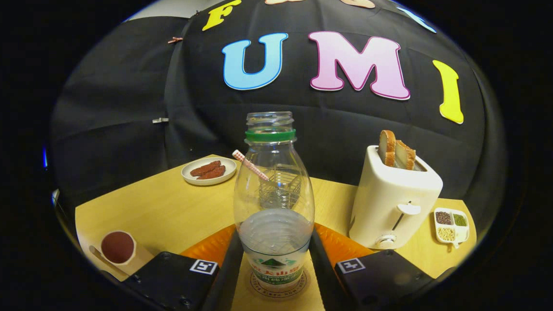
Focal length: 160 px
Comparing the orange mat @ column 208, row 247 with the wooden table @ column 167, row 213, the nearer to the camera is the orange mat.
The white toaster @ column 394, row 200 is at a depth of one hundred fifty-four millimetres.
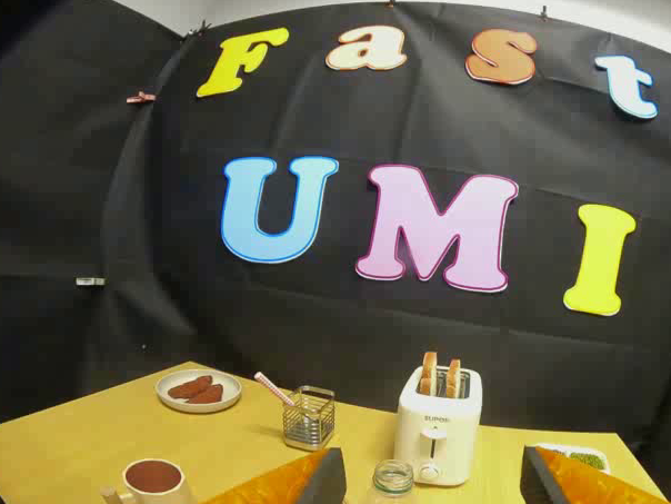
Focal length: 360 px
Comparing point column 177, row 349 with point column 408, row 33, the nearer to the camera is point column 408, row 33.
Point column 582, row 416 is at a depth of six hundred forty-five millimetres.
